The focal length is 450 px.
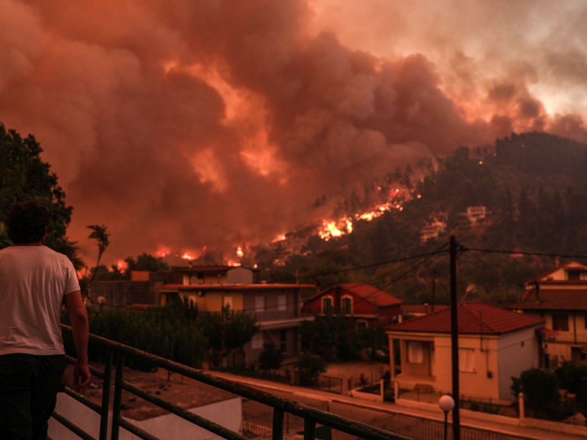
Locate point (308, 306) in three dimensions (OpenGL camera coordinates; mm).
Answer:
(1505, -8917, -46799)

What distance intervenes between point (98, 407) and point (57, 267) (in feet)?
3.81

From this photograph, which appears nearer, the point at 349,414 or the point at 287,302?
the point at 349,414

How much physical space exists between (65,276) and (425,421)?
19789mm

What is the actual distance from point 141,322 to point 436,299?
49064mm

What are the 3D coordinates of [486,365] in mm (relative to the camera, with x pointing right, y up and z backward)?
(9293, -7037, -22459)

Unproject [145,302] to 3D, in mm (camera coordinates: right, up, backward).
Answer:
(-16254, -9061, -48894)

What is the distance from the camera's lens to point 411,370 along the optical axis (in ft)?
84.9

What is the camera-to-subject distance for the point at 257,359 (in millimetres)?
33714

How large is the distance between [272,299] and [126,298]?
18.1 metres

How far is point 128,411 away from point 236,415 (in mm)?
4084

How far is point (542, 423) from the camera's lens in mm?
18416

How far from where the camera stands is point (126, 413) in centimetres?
991

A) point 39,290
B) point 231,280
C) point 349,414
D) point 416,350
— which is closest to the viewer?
point 39,290

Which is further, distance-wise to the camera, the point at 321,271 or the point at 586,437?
the point at 321,271

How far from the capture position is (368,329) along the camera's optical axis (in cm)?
3737

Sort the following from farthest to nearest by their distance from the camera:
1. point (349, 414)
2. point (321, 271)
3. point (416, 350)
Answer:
point (321, 271)
point (416, 350)
point (349, 414)

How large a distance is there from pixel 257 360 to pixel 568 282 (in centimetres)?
2481

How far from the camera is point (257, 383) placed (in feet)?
89.6

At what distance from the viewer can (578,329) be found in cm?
3182

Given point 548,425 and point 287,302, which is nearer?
point 548,425

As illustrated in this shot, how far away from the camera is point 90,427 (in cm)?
926

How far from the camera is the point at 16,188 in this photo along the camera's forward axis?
15672mm
